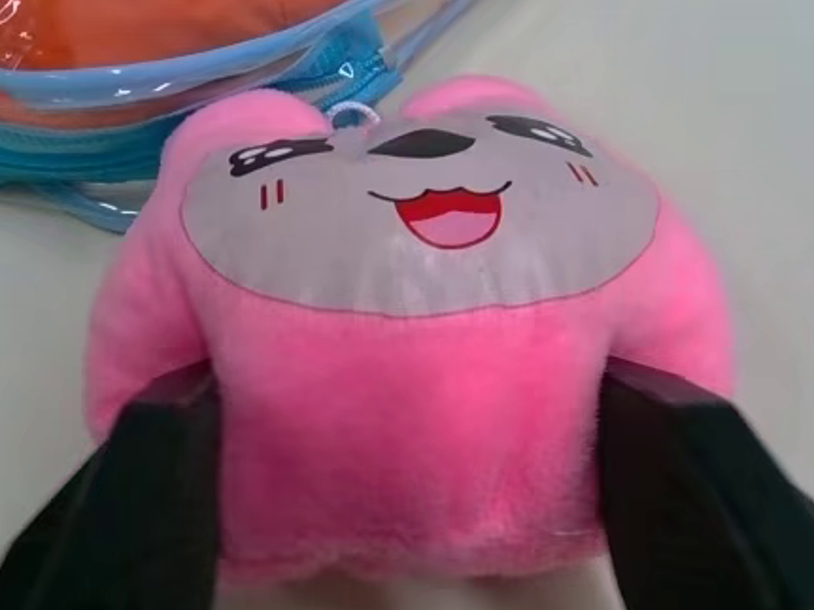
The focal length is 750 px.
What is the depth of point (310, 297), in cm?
8.0
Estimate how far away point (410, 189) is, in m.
0.089
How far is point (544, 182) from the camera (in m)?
0.092
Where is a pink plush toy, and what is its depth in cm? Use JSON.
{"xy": [405, 293], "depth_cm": 7.9}
